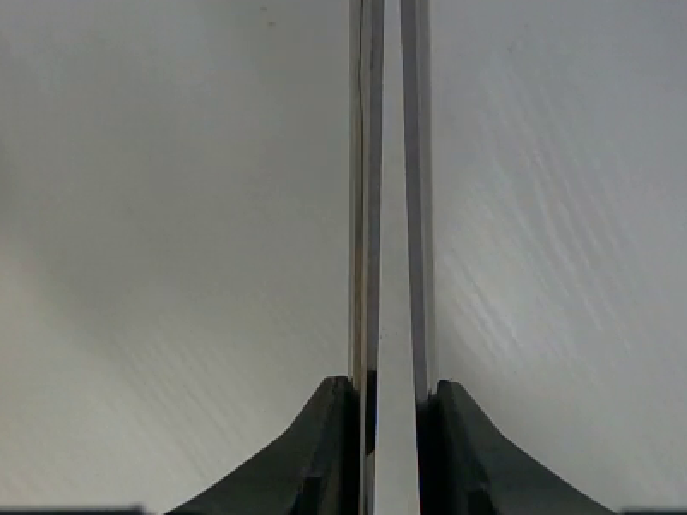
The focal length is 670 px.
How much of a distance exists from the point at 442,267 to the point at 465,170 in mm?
31

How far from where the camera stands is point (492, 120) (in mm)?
203

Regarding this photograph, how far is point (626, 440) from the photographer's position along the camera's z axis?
221 mm

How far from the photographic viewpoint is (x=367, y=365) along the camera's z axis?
0.216 meters

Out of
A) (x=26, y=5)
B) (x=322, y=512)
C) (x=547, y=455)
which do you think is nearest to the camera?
(x=322, y=512)

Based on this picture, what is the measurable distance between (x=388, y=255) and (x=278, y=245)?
34 mm

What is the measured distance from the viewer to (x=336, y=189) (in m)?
0.207

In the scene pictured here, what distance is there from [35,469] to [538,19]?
0.702ft

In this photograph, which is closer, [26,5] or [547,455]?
[26,5]

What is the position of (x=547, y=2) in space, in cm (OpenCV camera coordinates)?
(6.0, -7.5, 19.7)

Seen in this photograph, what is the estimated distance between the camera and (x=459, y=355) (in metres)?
0.216

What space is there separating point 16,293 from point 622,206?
0.191 m

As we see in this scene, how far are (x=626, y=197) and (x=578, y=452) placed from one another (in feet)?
0.290

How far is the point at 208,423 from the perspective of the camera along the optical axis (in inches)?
8.72

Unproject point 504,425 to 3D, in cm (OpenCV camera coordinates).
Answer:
(5.5, 5.7, 22.1)

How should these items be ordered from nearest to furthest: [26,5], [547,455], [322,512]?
[322,512] < [26,5] < [547,455]

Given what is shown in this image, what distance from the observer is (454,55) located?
20.0cm

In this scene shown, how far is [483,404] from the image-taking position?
0.720 ft

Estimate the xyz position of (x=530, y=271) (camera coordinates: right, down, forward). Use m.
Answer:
(0.060, 0.004, 0.211)

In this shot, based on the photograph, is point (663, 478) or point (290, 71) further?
point (663, 478)

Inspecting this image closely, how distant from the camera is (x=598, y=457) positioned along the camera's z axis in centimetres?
22.2

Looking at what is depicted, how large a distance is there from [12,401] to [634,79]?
0.219 m

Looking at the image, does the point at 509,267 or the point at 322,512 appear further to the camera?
the point at 509,267
